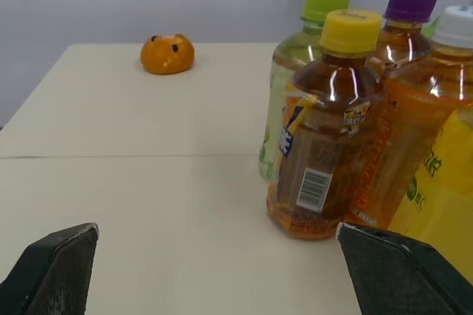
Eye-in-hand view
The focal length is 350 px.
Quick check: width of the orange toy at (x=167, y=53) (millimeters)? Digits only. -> 60
